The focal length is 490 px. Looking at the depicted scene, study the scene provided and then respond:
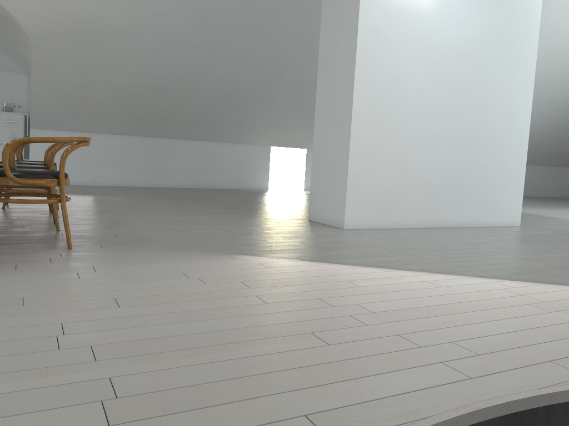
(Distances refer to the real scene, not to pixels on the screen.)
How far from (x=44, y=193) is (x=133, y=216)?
4.79ft

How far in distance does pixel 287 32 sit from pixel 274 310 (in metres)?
6.15

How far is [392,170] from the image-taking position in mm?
5116

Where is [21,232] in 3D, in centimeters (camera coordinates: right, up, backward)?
(-195, -26, -365)

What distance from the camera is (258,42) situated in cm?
756

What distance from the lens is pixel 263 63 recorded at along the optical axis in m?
7.97

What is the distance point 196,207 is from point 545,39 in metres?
7.31

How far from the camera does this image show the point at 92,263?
2812 millimetres

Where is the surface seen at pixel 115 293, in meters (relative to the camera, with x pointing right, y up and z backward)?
(-0.78, -0.44, -2.26)

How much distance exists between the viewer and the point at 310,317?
209 centimetres

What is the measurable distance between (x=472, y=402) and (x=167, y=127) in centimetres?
806

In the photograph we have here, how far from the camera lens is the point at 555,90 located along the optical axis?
10757mm

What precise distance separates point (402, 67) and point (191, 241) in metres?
2.85

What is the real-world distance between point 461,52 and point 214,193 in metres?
4.57

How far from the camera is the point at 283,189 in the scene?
23.6 meters

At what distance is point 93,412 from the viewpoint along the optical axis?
1.23 metres

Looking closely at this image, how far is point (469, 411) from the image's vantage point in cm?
135

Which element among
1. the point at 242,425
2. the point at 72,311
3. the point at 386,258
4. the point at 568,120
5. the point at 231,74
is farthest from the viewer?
the point at 568,120

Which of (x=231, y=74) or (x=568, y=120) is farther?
(x=568, y=120)

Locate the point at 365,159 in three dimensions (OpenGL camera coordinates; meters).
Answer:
(0.82, 0.39, -4.94)

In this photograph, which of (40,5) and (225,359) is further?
(40,5)

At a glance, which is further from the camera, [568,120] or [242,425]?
[568,120]

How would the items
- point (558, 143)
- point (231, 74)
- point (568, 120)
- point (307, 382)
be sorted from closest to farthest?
1. point (307, 382)
2. point (231, 74)
3. point (568, 120)
4. point (558, 143)
